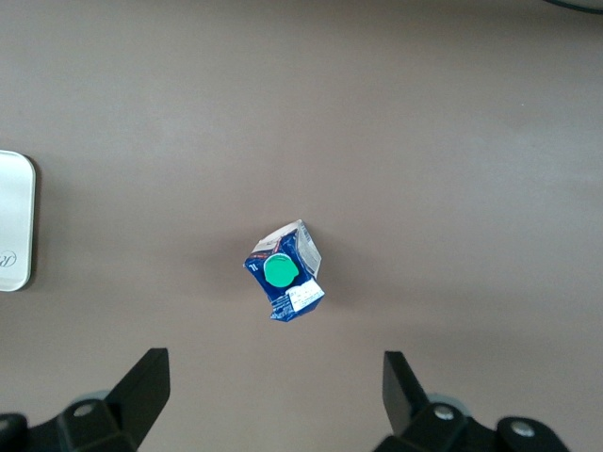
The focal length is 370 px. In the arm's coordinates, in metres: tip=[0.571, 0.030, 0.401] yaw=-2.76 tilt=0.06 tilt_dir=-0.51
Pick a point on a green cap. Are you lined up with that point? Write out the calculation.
Green cap: pixel (281, 270)
Going straight down, the gripper lands at: (298, 271)
Offset right in the image ≈ -0.018 m
Offset up in the image ≈ 0.001 m
Image right, in the arm's axes = (cos(yaw), sin(yaw)) = (cos(-2.76), sin(-2.76)) = (-0.928, -0.372)
Image up, in the arm's axes = (-sin(yaw), cos(yaw)) = (0.372, -0.928)
Move = offset right · image right + offset up · image up = -0.018 · (-0.928, -0.372) + 0.001 · (0.372, -0.928) = (0.017, 0.006) m
New position = tip + move = (0.571, 0.030) + (0.017, 0.006) = (0.588, 0.036) m
Length of the move = √(0.017² + 0.006²) = 0.018 m
Lined up (within 0.02 m)? 0.018 < 0.02, so yes
